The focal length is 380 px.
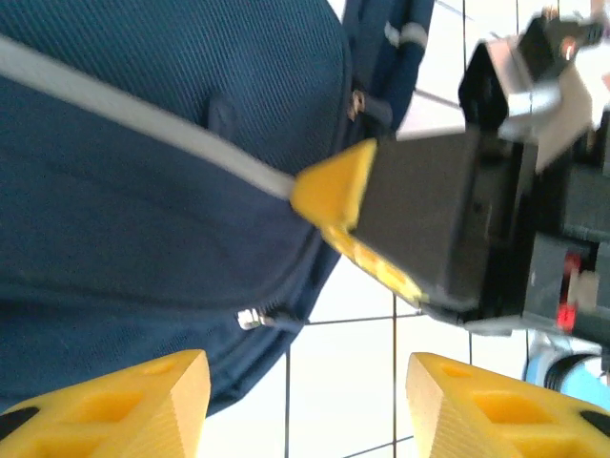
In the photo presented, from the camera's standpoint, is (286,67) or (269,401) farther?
(269,401)

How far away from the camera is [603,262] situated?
0.326 ft

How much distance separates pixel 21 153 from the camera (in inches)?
4.21

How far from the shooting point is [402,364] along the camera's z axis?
312 mm

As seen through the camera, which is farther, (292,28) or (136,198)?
(292,28)

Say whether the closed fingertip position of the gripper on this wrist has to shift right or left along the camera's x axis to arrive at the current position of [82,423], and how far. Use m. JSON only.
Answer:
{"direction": "left", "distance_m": 0.037}

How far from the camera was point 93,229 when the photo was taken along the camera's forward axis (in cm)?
11.9

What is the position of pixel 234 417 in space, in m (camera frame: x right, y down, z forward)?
(-0.043, 0.116, 0.234)

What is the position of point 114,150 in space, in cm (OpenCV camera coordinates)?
(-6.1, -2.6, 12.1)

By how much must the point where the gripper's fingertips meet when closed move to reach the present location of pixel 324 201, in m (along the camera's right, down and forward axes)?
(0.007, -0.045, 0.049)

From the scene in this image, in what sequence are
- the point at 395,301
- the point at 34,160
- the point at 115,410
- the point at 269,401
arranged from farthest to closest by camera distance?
the point at 395,301 → the point at 269,401 → the point at 34,160 → the point at 115,410

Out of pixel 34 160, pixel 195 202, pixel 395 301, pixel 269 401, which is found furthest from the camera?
pixel 395 301

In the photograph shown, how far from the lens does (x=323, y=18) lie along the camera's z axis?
0.167 m

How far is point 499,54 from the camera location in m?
0.159

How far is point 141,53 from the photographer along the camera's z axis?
0.124 meters

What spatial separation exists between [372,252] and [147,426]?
8.8 centimetres

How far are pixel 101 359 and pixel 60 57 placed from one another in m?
0.109

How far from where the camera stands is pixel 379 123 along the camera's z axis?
233 mm

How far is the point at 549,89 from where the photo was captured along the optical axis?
0.143 m

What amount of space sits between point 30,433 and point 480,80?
20.1 centimetres

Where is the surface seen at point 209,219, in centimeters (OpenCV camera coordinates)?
(-3.5, -0.4, 14.2)

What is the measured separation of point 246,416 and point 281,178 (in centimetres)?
16.3

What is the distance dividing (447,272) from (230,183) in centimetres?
8.4

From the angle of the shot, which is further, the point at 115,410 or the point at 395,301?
the point at 395,301

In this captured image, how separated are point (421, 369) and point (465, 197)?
6.5cm

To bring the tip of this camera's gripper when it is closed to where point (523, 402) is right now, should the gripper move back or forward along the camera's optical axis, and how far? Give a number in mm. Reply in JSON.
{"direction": "back", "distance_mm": 24}

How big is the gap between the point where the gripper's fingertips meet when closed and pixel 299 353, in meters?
0.176
